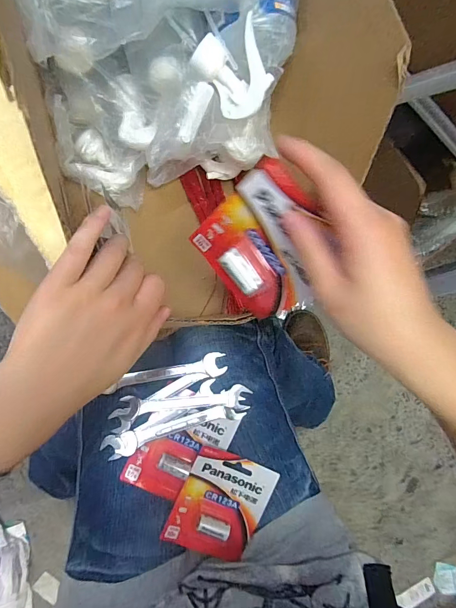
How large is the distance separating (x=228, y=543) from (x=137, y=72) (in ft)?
1.578

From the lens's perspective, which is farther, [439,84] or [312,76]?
[439,84]

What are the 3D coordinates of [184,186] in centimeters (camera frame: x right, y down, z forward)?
(-5.1, -13.7, 42.2)

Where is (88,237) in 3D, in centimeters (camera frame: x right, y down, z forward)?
(-8.6, -4.1, 22.3)

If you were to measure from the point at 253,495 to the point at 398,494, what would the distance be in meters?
0.653

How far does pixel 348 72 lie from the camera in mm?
277

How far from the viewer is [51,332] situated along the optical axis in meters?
0.210

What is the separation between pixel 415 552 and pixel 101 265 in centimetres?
100.1

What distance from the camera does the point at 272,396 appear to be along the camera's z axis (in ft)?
1.398

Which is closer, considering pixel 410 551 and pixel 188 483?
pixel 188 483

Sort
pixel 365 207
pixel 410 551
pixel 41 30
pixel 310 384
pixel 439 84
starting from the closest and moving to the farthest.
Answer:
pixel 365 207 → pixel 41 30 → pixel 439 84 → pixel 310 384 → pixel 410 551

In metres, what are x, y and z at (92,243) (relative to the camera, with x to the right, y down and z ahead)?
(-0.084, -0.038, 0.226)

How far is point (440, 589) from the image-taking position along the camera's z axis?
32.50 inches

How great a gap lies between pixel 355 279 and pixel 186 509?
0.322 meters

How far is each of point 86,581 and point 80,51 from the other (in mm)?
497

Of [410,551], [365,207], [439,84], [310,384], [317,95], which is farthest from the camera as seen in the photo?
[410,551]

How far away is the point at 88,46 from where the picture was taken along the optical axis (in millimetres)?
284

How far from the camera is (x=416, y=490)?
0.873 metres

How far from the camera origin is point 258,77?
0.962 feet

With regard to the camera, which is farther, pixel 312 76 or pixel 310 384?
pixel 310 384

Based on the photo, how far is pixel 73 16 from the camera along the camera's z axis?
0.874 ft

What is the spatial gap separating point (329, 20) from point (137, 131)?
0.616 ft

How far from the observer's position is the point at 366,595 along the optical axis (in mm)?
403
